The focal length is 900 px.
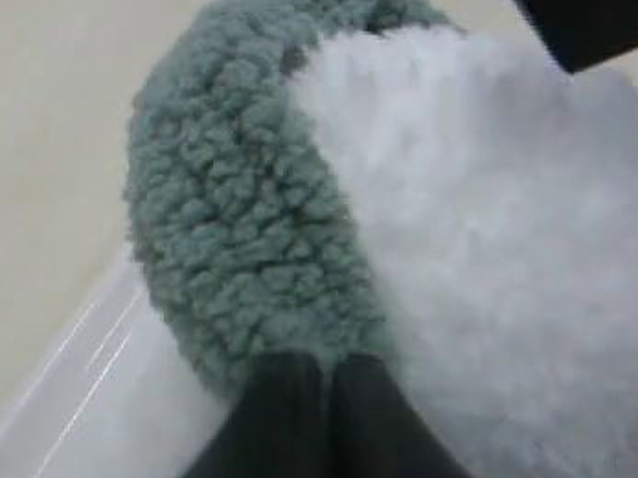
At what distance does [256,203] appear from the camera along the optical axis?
0.14m

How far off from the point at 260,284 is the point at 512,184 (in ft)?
0.15

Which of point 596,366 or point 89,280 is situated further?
point 89,280

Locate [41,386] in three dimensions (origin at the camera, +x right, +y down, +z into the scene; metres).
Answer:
(-0.091, 0.049, 0.302)

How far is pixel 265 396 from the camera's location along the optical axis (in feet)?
0.33

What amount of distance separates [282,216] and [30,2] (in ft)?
1.16

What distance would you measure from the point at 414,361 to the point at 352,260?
0.02m

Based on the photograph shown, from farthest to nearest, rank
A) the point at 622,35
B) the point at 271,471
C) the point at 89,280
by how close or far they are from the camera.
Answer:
the point at 89,280 > the point at 622,35 > the point at 271,471

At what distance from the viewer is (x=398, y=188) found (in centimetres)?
14.7

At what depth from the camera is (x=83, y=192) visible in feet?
1.20

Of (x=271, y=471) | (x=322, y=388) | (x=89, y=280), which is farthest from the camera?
(x=89, y=280)

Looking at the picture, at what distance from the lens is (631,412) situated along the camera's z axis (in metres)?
0.15

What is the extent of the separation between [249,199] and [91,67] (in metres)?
0.30

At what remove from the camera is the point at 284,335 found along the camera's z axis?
5.22 inches

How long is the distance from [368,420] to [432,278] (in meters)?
0.05

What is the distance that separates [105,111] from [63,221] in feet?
0.22

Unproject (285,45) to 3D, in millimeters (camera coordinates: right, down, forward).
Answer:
(-6, -34, 160)

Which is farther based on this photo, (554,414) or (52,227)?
(52,227)

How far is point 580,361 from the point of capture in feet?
0.47

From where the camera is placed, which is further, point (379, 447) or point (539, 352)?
point (539, 352)

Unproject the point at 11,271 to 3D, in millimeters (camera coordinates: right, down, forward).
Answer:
(-112, 12, 335)

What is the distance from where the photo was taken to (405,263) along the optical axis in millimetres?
142

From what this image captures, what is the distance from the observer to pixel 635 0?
0.13 m
